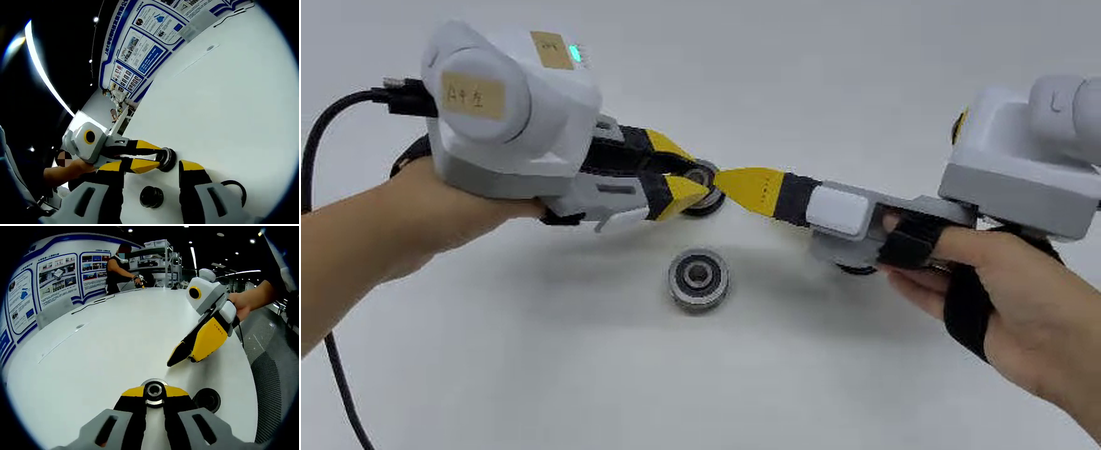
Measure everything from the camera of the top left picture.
| d_depth(the spot at (x=102, y=63), the spot at (x=85, y=172)) (centimeters) | 251.9 |
| the spot at (x=132, y=192) camera range (centimeters) | 18.4 |
| real distance the spot at (x=153, y=142) to the spot at (x=85, y=172) (centimeters) | 19.7 |
